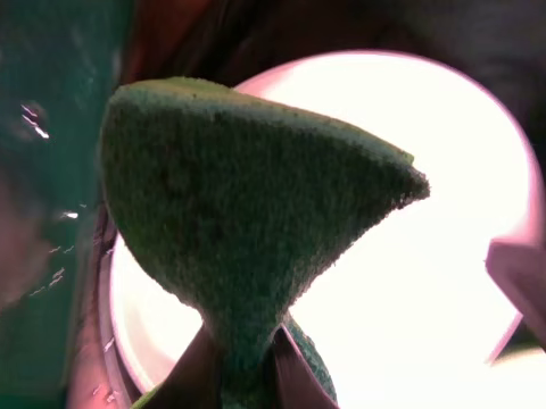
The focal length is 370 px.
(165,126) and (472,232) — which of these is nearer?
(165,126)

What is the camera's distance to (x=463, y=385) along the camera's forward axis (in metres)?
0.214

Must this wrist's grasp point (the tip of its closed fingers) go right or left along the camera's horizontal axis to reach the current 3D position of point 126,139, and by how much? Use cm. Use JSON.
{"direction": "left", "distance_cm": 2.0}

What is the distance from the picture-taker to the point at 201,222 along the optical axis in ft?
0.234

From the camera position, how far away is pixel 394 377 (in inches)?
8.17

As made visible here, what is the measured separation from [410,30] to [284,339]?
13.6 cm

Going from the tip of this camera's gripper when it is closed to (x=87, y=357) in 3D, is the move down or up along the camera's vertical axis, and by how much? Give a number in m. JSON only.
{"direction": "down", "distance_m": 0.039}

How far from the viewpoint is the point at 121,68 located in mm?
133

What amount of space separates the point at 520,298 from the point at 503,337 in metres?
0.056

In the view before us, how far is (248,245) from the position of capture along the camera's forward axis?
72mm

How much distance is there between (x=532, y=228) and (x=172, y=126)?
0.203m

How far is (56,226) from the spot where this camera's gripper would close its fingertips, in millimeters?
98

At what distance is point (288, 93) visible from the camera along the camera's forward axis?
5.97 inches

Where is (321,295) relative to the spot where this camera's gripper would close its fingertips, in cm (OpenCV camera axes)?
(3.3, 1.1, 9.1)

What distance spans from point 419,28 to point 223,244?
0.442ft

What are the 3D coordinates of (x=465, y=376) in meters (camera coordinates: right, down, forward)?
(0.107, 0.096, 0.214)

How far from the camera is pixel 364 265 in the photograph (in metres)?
0.186

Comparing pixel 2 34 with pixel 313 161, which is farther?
pixel 2 34

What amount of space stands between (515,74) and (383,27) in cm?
6.8

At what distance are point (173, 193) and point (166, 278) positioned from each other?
0.064 ft

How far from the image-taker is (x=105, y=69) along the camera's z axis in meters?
0.132

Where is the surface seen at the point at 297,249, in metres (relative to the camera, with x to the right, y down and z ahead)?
(0.005, 0.009, 0.075)

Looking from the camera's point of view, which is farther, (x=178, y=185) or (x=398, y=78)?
(x=398, y=78)

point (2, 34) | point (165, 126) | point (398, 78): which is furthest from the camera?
point (398, 78)

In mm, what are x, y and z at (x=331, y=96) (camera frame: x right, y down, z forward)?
(24, -45, 156)

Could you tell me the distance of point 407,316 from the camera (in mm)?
199

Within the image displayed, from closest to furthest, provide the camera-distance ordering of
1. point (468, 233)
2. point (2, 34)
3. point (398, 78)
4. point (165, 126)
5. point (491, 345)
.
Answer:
point (165, 126)
point (2, 34)
point (398, 78)
point (468, 233)
point (491, 345)
